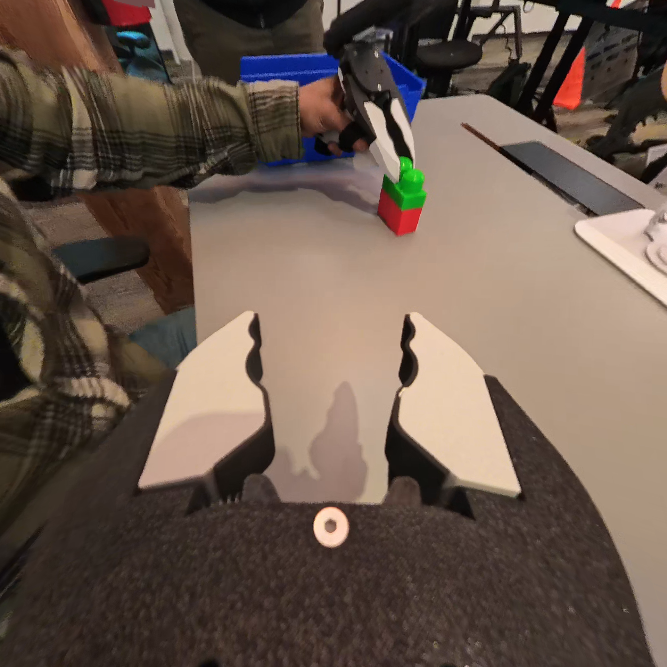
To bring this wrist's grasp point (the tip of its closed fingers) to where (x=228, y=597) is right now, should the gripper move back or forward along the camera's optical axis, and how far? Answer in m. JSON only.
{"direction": "back", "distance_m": 0.102}

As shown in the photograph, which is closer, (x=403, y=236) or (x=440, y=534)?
(x=440, y=534)

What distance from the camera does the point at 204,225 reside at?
401 millimetres

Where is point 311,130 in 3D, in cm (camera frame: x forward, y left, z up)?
(37.7, 2.9, 27.3)

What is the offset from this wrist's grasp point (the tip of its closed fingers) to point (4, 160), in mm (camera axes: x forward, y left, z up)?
(130, 321, 160)

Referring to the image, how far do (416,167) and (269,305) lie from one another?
0.398 meters

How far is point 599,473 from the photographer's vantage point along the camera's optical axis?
0.743 feet

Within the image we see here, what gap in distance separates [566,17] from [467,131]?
7.130 feet

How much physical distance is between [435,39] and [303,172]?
8.742 ft

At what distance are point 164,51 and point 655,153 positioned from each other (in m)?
4.834

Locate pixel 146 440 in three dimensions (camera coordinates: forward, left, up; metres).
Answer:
(0.067, 0.045, -0.026)

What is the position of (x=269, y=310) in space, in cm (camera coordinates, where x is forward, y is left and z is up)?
(31.7, 7.2, 2.6)

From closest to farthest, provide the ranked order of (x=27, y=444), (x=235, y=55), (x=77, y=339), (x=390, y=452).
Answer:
1. (x=390, y=452)
2. (x=27, y=444)
3. (x=77, y=339)
4. (x=235, y=55)

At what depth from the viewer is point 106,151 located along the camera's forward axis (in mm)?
326

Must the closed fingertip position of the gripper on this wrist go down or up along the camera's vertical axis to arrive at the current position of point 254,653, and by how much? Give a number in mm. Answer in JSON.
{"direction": "down", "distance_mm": 51}

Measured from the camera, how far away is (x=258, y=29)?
2.298 feet

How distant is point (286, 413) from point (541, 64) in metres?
2.913

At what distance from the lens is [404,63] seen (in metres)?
1.207

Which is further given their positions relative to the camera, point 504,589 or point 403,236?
point 403,236

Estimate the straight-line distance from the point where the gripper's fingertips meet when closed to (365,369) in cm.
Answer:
14.4

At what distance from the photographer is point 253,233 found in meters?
0.393

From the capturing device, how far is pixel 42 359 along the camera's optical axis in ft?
0.697

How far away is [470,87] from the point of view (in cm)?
308.8

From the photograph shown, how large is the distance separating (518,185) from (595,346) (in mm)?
327

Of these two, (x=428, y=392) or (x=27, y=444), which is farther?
(x=27, y=444)

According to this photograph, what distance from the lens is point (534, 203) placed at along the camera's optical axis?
0.450 meters

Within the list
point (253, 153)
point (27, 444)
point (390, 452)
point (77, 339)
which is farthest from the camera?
point (253, 153)
